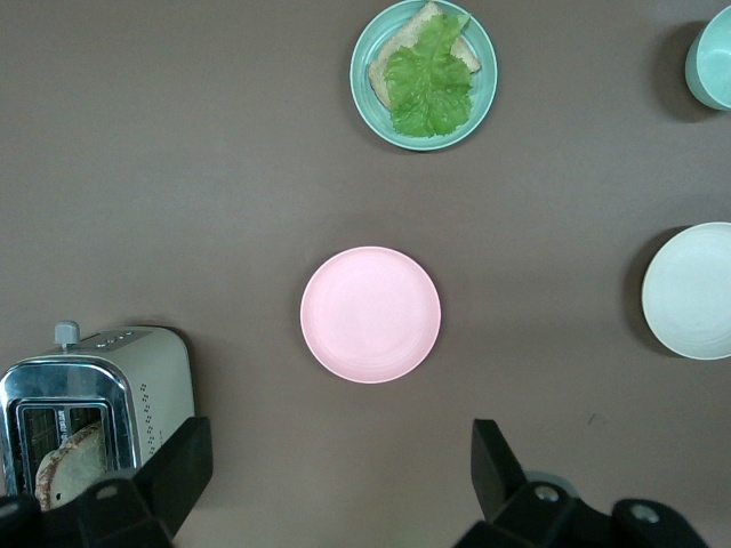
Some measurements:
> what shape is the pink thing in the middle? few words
round, like a disc
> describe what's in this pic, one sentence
A grey tabletop seen from a robot gripper, with a toaster holding bread, a pink plate, a white plate, a teal plate with bread and a lettuce leaf, and part of a teal cup.
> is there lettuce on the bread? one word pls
Yes
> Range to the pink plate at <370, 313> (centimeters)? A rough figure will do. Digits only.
65
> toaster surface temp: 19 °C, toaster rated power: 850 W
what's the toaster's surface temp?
The toaster's surface temp is 19 °C.
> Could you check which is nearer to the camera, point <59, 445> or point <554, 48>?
point <59, 445>
